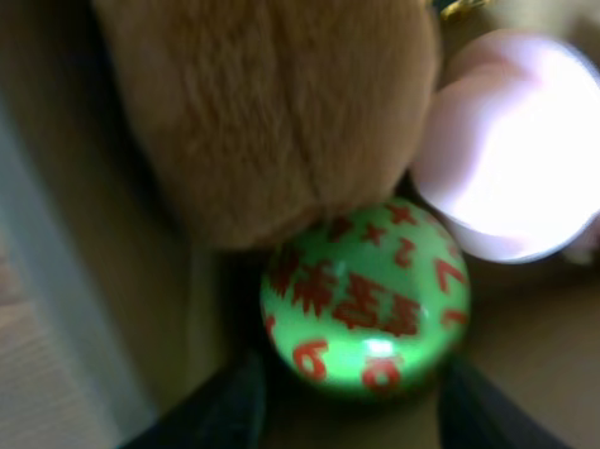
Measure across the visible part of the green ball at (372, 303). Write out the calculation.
Actual size ≈ 5.6 cm
Edges: (272, 341), (464, 269)
Apparent size = √((464 − 272)² + (341 − 269)²) = 205 px
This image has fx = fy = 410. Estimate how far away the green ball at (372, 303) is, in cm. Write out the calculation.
Depth = focal length × actual size / apparent size = 410 × 5.6 / 205 = 11.2 cm
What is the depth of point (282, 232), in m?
0.097
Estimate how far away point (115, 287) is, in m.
0.080
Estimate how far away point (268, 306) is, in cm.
11.1
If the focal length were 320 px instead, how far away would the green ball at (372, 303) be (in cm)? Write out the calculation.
Depth = focal length × actual size / apparent size = 320 × 5.6 / 205 = 8.7 cm
